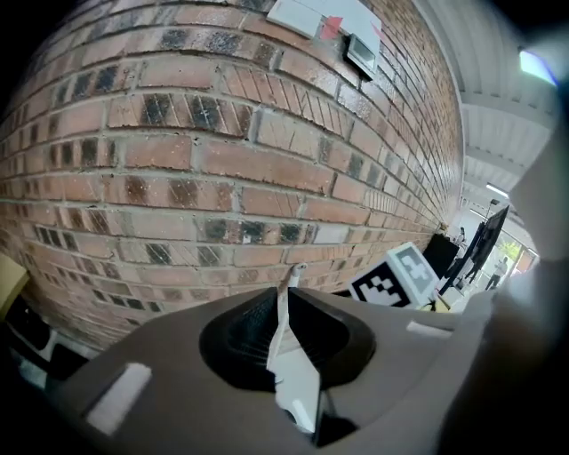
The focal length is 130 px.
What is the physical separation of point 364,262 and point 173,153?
687mm

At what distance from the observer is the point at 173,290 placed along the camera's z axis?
242 mm

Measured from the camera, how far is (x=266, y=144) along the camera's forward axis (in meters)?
0.190

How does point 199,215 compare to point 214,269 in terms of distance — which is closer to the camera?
point 199,215

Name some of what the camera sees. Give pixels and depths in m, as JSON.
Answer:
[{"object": "handle", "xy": [296, 273], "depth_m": 0.349}]

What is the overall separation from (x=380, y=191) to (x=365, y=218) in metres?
0.093

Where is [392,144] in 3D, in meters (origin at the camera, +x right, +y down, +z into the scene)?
(0.305, -0.236, 0.286)

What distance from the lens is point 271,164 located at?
0.209m

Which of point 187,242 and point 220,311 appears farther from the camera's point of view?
point 187,242

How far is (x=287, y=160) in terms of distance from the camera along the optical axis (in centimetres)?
21.5

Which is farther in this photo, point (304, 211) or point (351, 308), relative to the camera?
point (304, 211)

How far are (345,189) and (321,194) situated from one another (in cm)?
6.9

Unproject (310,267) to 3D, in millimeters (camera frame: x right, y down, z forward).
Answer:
(74, 120, 379)

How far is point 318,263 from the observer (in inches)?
15.09

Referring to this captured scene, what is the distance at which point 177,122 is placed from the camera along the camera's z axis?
0.415 feet

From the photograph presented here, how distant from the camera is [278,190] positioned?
0.235 m

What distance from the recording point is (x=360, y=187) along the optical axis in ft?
1.014

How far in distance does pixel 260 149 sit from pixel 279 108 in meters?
0.073
